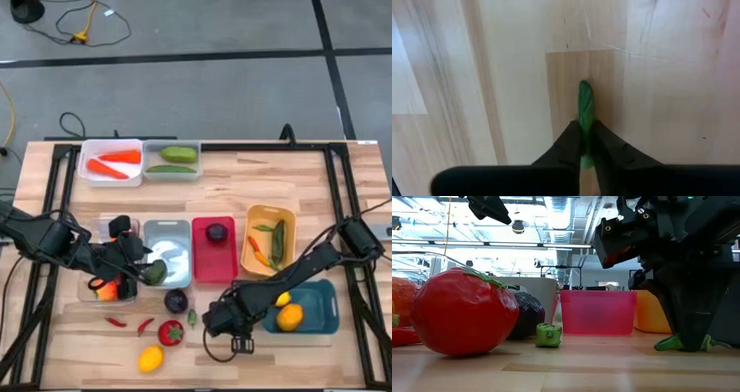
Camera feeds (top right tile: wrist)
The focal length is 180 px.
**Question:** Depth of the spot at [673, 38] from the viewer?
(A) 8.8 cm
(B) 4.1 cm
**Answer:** A

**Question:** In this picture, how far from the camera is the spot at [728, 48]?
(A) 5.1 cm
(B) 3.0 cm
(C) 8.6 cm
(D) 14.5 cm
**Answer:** C

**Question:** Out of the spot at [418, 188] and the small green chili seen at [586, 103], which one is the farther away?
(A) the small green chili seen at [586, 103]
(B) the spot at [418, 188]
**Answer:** B

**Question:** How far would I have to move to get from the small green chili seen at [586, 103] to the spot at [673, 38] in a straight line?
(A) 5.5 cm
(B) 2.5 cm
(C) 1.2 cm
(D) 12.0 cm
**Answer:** A

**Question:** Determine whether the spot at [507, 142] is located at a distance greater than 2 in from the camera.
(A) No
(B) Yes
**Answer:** B

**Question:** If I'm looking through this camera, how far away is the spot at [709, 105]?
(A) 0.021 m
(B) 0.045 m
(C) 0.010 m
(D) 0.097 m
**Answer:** D

